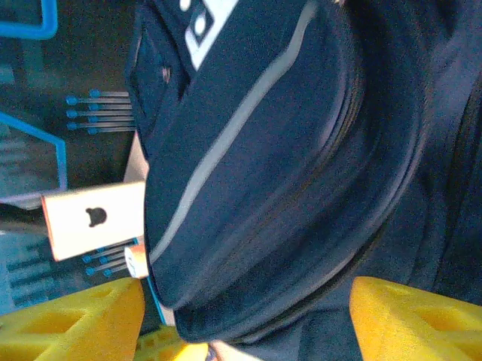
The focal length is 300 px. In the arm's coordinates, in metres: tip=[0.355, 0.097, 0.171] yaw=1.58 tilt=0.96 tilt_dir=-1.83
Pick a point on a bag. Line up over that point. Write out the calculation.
Bag: pixel (280, 110)
Spot straight below the gripper: (357, 242)
Error right in the picture ≈ -0.045 m
Error up in the picture ≈ 0.055 m
Picture right, in the arm's axes = (cos(yaw), sin(yaw)) = (cos(1.58), sin(1.58)) = (-0.009, 1.000)
Picture up, in the arm's axes = (-sin(yaw), cos(yaw)) = (-1.000, -0.009)
Move = error right · picture right + error up · picture up = -0.045 · (-0.009, 1.000) + 0.055 · (-1.000, -0.009) = (-0.055, -0.045) m
New position = tip + move = (0.355, 0.097) + (-0.055, -0.045) = (0.300, 0.052) m
Length of the move = √((-0.055)² + (-0.045)²) = 0.071 m
Lined up already (within 0.02 m)? 0.071 ≥ 0.02, so no
